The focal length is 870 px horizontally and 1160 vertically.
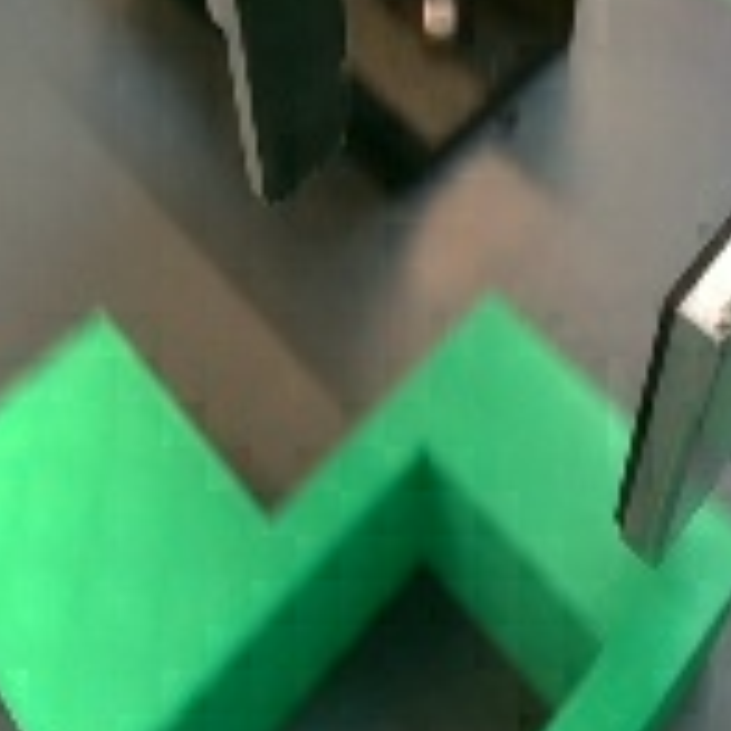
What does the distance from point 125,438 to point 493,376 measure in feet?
0.218

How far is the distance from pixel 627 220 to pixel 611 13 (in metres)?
0.065

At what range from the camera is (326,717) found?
16.0 cm

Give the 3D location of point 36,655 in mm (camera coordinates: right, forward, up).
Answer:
(-52, 137, -34)

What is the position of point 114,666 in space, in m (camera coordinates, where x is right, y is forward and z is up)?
(-0.039, 0.135, -0.035)

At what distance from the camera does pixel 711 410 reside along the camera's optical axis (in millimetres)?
119

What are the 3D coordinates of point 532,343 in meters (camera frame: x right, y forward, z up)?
(0.031, 0.162, 0.003)

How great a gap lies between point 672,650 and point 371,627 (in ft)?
0.199

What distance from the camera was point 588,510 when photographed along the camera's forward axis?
0.144 meters

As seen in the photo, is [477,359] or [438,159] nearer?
[477,359]

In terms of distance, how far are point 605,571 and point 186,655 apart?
68mm

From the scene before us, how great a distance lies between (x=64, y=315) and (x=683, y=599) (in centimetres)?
15.0

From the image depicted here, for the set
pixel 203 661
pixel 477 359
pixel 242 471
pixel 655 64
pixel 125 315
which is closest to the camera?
pixel 203 661

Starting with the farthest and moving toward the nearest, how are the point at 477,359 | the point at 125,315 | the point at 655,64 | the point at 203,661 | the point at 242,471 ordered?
the point at 655,64
the point at 125,315
the point at 242,471
the point at 477,359
the point at 203,661

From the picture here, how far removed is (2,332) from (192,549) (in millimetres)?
93

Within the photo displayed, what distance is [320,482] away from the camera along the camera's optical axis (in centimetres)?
15.0

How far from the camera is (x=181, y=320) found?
211 mm

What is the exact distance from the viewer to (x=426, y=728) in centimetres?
15.8

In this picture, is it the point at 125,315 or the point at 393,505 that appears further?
the point at 125,315

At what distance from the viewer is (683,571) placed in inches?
5.41

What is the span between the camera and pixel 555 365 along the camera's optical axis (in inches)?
6.29

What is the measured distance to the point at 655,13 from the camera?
26.1cm

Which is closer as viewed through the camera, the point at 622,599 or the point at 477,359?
the point at 622,599
